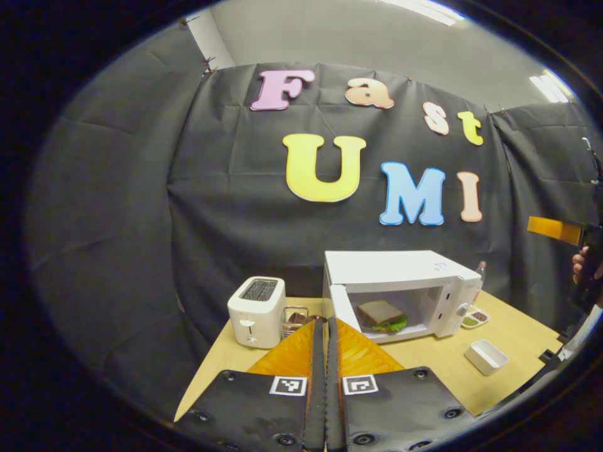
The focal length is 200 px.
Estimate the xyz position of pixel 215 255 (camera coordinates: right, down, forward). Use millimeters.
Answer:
(-368, 140, 794)

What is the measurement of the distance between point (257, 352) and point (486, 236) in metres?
1.314

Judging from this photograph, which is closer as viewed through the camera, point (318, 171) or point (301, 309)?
point (301, 309)

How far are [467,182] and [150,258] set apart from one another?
1549 mm

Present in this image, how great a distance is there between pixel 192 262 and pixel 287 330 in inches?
21.09

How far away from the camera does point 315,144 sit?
31.27 inches

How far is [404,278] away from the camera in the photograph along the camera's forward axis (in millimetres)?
430

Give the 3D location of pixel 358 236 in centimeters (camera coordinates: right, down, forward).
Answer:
(24.5, 5.1, 84.4)

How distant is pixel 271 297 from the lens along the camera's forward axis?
20.61 inches

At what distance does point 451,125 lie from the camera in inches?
30.09

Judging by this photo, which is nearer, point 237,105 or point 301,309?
point 301,309

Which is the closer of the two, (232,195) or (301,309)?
(301,309)

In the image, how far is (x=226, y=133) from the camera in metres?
0.761

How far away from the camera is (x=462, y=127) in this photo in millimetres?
757

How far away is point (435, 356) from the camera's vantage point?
1.211ft

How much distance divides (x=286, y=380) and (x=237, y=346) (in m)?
0.573

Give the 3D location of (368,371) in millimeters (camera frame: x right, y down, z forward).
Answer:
(30, 80, 68)

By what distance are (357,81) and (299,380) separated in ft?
3.911

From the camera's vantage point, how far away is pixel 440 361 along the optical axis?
1.115ft

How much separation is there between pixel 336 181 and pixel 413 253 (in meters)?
0.456

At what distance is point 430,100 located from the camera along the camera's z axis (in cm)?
75.0
